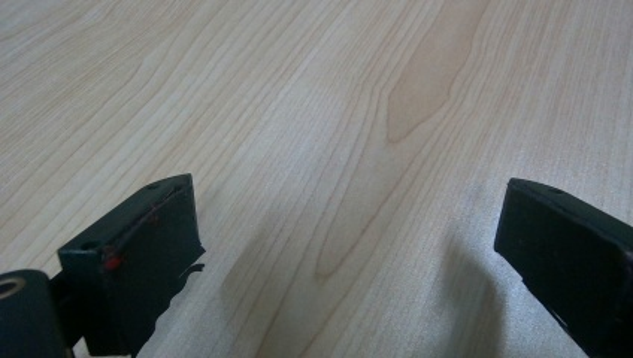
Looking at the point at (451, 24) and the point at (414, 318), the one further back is the point at (451, 24).
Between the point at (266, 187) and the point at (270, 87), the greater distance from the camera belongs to the point at (270, 87).
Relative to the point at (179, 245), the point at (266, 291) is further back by 2.5 centimetres.
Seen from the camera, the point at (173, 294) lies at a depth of 7.7 centimetres.
